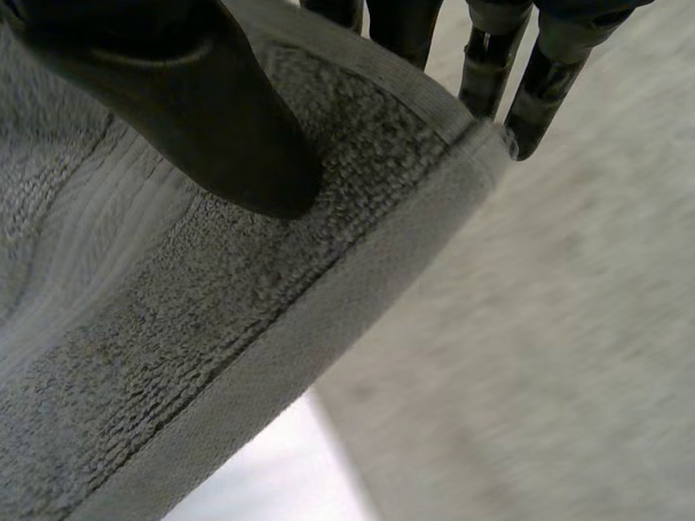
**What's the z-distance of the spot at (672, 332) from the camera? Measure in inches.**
18.5 inches

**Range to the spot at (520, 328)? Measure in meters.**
0.539 meters

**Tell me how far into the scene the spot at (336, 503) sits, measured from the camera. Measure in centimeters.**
55.1 centimeters

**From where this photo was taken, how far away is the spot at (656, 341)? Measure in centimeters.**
47.6 centimeters

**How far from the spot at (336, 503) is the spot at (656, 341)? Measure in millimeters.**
406 millimeters

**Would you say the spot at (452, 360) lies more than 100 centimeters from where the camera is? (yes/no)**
no

